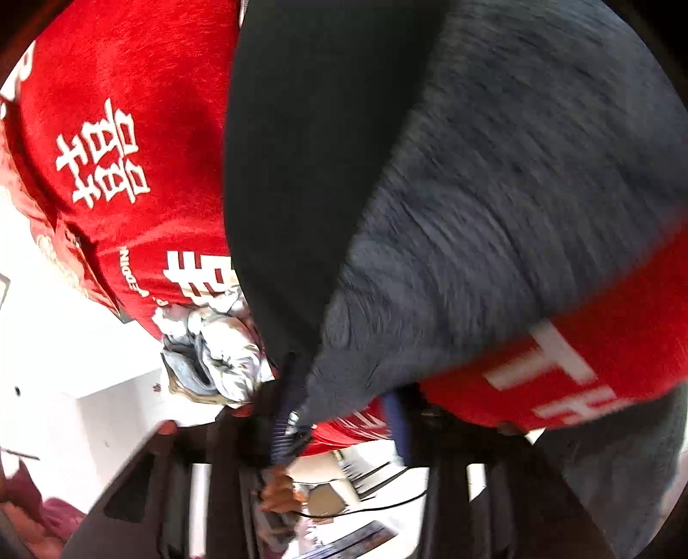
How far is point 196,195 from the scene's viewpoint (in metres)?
0.435

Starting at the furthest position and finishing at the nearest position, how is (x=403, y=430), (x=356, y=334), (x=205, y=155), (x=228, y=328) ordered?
(x=228, y=328) > (x=205, y=155) > (x=356, y=334) > (x=403, y=430)

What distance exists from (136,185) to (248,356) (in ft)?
1.716

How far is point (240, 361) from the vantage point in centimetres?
69.0

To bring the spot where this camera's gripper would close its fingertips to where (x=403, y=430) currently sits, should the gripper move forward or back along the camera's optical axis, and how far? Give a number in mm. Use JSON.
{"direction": "back", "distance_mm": 49}

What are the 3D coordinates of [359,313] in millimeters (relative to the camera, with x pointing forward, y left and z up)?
(106, -8, -9)

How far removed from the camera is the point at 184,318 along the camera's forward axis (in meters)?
0.723

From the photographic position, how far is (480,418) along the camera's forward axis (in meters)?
0.099

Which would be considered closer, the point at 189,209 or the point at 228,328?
the point at 189,209

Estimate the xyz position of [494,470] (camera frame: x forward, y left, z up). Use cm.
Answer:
(5.5, -4.6, -5.3)

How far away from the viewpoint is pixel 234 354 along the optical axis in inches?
27.17

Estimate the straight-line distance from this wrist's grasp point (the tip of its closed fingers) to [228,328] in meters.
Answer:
0.639

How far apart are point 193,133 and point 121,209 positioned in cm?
26.3

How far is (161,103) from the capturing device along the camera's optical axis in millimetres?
250

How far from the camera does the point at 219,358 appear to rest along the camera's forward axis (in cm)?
70.4

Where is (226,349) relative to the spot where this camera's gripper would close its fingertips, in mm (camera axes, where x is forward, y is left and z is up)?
(561, 318, -125)

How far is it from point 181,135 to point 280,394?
43.1cm

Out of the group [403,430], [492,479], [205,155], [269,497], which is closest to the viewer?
[492,479]

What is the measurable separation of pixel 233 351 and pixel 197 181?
1.530 ft

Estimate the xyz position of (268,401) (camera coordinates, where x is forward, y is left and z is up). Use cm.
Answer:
(8.8, 2.5, -4.0)

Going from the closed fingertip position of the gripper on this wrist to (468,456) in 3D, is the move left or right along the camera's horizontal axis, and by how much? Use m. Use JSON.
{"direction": "right", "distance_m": 0.037}

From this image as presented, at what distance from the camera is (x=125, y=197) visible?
0.382m

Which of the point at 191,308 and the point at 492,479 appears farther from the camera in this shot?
the point at 191,308

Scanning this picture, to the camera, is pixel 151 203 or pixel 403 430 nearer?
pixel 403 430

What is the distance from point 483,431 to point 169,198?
56.5cm

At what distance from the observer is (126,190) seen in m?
0.369

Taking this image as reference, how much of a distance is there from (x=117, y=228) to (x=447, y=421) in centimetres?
70.3
